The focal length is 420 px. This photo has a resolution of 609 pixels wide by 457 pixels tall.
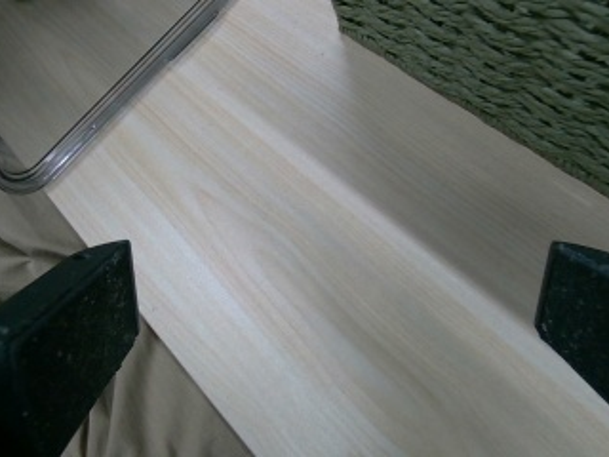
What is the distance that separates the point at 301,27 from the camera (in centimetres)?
22.3

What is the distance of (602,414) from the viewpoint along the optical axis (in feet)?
0.50

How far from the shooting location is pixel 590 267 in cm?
7.7

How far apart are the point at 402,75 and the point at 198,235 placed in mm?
128

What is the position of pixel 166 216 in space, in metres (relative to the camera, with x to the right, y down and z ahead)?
(-0.073, -0.007, 0.217)

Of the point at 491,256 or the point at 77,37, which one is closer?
the point at 491,256

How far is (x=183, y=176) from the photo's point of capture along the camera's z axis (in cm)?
22.0

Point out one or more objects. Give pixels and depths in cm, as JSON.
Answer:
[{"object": "tray", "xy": [77, 134], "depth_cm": 24.0}]

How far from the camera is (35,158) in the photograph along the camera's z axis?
0.25 m

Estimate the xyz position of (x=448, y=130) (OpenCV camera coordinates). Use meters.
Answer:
(0.066, -0.045, 0.190)

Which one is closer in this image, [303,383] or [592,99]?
[592,99]

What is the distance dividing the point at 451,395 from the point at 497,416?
0.058 feet

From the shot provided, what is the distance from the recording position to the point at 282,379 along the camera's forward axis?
0.599 feet

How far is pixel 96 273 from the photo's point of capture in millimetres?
72

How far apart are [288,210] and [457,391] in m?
0.11

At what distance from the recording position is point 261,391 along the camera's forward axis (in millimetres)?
184

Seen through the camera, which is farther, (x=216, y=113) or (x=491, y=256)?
(x=216, y=113)

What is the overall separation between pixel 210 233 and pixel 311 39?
0.380 feet
